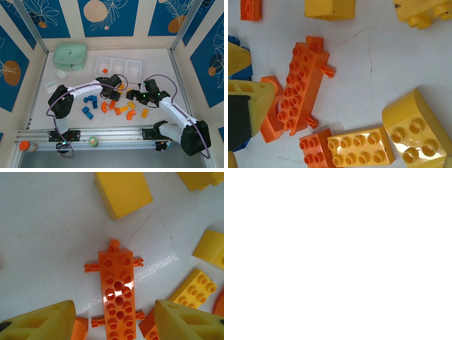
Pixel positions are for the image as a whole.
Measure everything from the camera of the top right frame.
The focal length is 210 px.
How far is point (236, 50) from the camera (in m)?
0.20
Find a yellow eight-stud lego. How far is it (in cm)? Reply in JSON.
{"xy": [360, 146], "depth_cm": 18.9}
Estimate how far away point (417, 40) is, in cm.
15.4
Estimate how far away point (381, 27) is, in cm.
17.1
